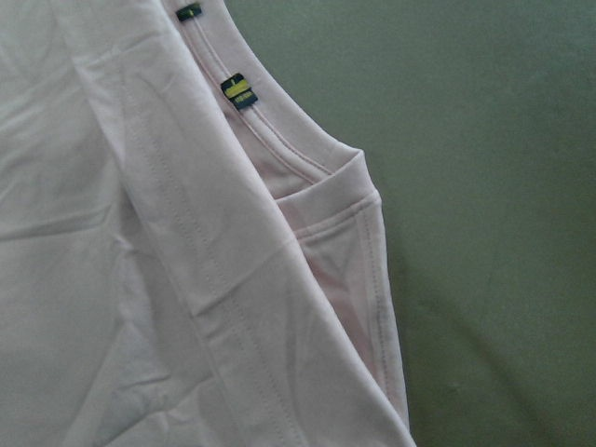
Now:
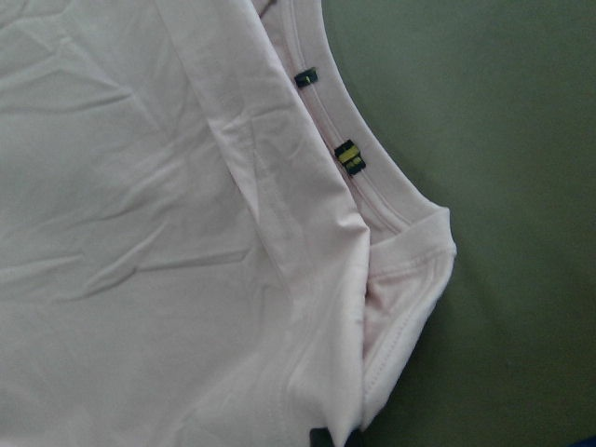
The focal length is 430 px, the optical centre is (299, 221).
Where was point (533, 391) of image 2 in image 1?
out of view
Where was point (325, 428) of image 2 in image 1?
out of view
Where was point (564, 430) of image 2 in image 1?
out of view
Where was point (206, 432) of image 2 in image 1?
out of view
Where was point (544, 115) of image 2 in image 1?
out of view
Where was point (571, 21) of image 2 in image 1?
out of view
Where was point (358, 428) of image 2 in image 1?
out of view
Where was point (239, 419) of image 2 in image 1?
out of view
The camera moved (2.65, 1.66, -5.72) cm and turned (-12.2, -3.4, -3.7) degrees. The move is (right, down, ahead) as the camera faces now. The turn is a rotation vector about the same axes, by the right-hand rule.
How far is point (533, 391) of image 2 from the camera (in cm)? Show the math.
Same point in image 1: out of view, so can't triangulate
Estimated depth ≈ 23.7 cm
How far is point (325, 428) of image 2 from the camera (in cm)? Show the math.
Same point in image 1: out of view, so can't triangulate
Estimated depth ≈ 16.9 cm
